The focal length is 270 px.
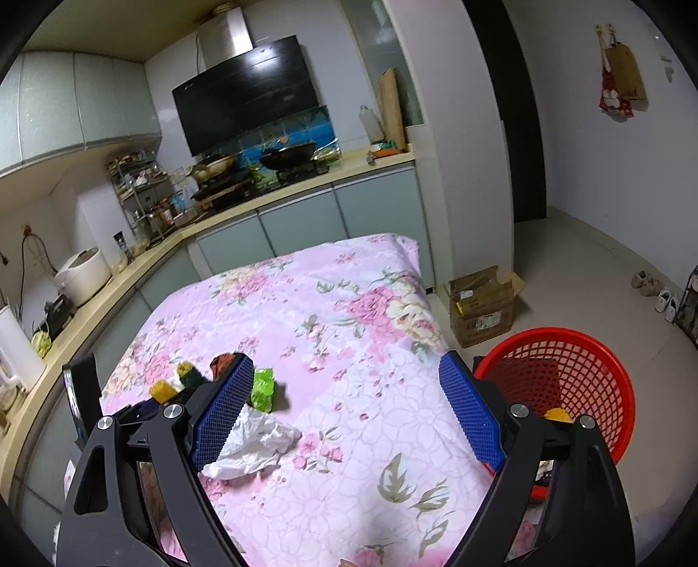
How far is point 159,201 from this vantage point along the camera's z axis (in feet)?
4.376

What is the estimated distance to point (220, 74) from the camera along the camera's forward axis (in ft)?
3.569

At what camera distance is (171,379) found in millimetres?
360

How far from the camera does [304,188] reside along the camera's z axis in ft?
3.686

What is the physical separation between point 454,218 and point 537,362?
788 millimetres

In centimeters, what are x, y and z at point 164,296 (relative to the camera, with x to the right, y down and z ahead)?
(-77.9, 4.4, 96.0)

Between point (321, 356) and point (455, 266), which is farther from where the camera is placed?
point (455, 266)

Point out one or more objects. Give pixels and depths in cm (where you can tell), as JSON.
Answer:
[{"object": "red plastic mesh basket", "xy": [562, 384]}, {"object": "small green wrapper", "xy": [261, 387], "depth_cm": 26.5}]

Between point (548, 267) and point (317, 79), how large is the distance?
1.826 m

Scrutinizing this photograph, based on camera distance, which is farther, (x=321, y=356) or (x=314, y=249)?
(x=314, y=249)

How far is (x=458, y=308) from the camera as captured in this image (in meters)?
1.002

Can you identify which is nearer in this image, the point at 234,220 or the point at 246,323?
the point at 246,323

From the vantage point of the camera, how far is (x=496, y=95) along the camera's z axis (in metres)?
1.366

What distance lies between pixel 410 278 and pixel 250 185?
1.413m

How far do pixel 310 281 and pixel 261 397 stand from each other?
26.7 centimetres

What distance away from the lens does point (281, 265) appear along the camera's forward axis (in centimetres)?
59.1

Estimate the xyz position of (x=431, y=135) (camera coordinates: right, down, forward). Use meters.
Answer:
(0.297, -0.529, 0.803)

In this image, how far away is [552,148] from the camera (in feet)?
4.748
